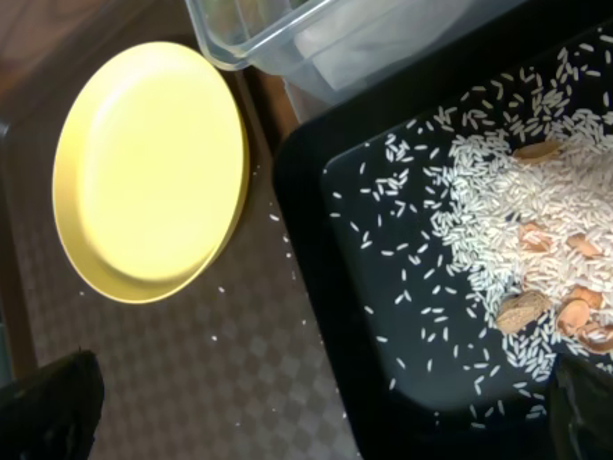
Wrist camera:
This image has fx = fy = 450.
The range from the camera to the rice scraps @ [573, 216] is 0.207 metres.
The estimated depth of pixel [563, 42] from the camera is 0.212 metres.
Looking through the camera, pixel [166, 150] is about 0.327 metres away.
